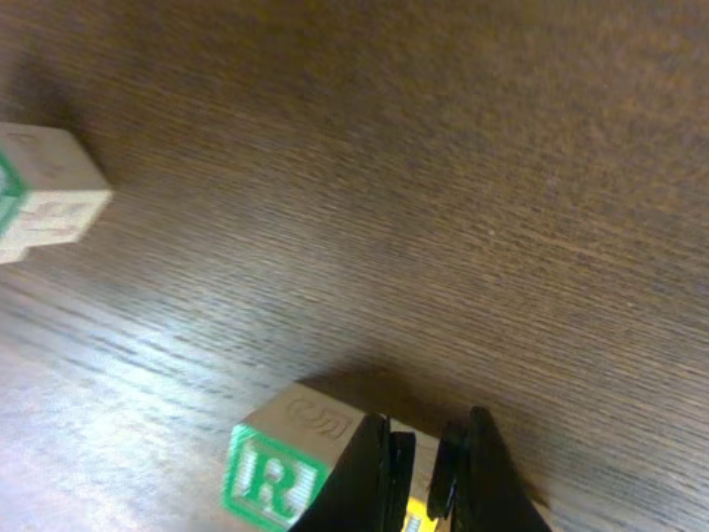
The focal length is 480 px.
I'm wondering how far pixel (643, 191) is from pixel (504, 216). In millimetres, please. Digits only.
36

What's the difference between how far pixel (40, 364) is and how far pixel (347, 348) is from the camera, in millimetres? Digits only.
58

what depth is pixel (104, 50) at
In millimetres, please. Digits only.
175

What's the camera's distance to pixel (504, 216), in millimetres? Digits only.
131

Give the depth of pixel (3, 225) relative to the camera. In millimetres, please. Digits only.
162

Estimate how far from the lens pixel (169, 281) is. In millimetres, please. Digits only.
180

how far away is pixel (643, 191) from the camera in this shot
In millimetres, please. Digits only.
116

